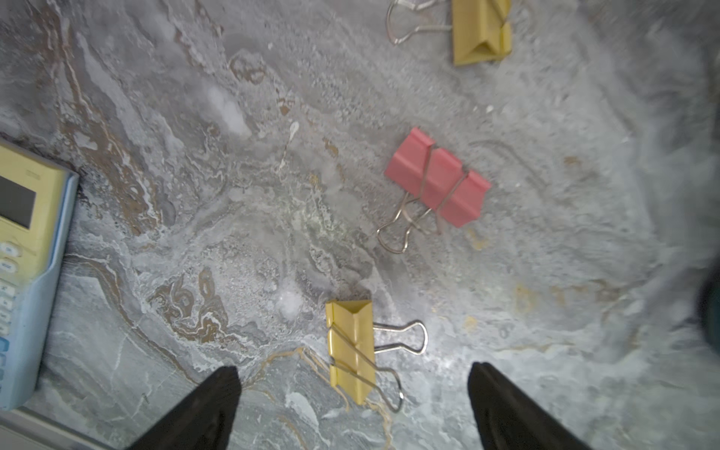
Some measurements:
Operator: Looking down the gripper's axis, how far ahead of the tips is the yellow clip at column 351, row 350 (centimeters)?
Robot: 3.4 centimeters
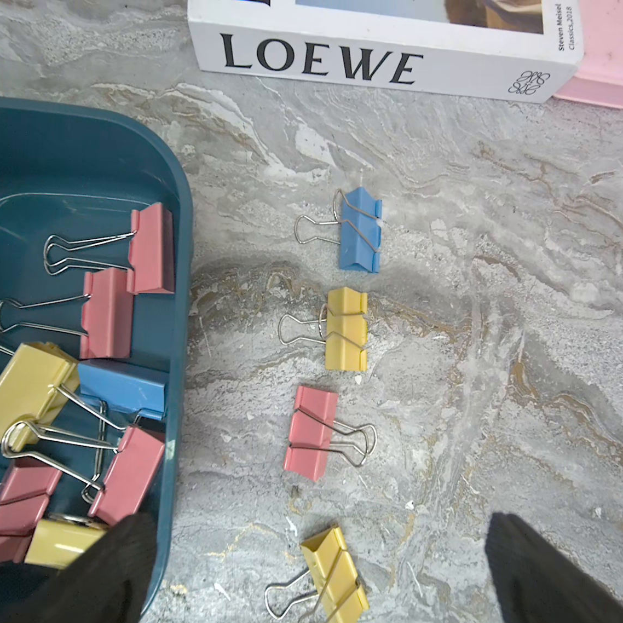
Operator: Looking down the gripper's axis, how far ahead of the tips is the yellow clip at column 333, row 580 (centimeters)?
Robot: 7.2 centimeters
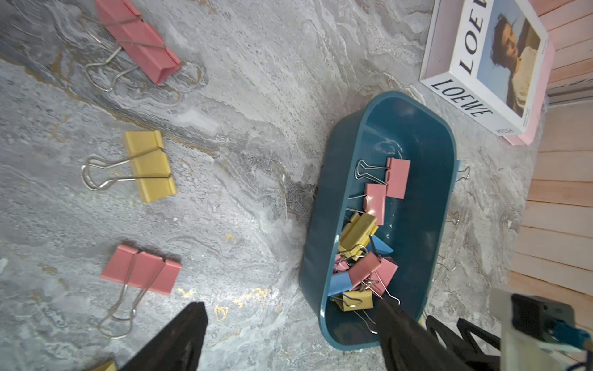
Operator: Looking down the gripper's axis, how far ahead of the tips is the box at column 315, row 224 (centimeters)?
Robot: 12.4 centimeters
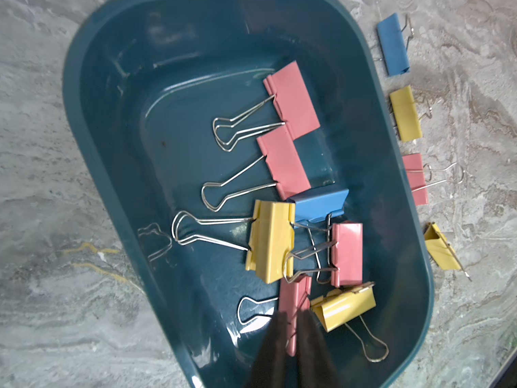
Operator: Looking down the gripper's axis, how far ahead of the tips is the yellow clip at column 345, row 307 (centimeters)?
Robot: 6.3 centimeters
